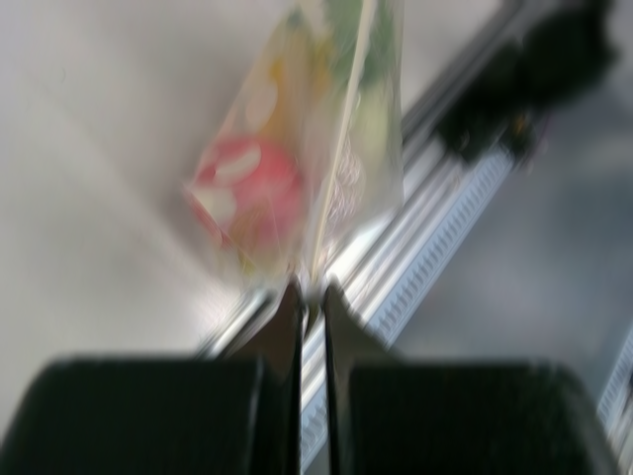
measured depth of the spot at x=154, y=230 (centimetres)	34
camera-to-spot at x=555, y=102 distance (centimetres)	40
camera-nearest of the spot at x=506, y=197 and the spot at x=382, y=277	spot at x=382, y=277
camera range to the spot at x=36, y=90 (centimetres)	31
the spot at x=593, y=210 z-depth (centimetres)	59
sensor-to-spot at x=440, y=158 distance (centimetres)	47
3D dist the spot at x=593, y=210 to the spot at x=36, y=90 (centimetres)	71
